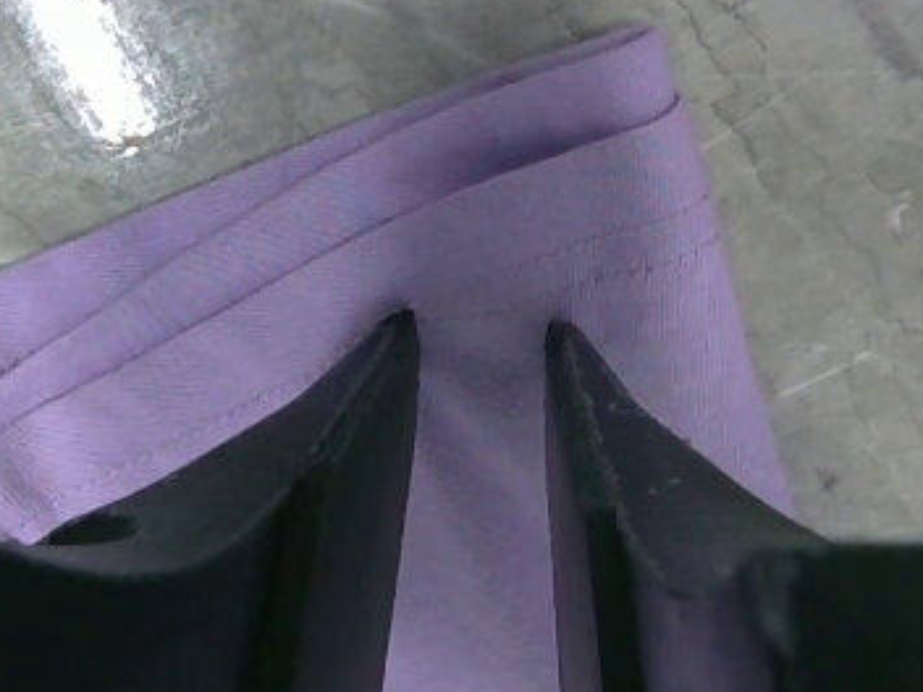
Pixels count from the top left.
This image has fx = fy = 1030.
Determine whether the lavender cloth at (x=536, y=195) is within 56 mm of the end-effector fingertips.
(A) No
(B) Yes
B
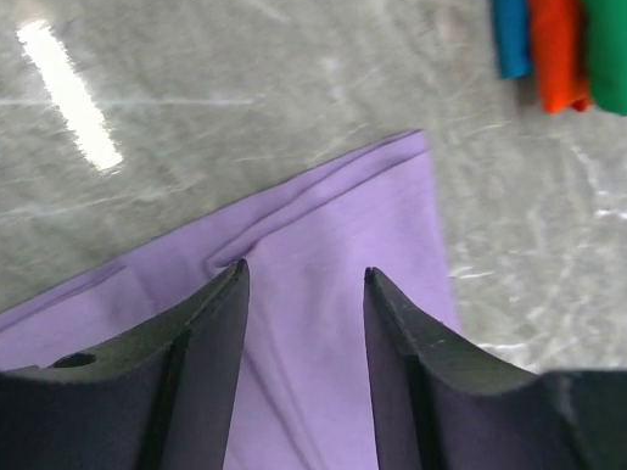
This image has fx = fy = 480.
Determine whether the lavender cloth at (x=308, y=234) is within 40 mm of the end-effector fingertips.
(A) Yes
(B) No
B
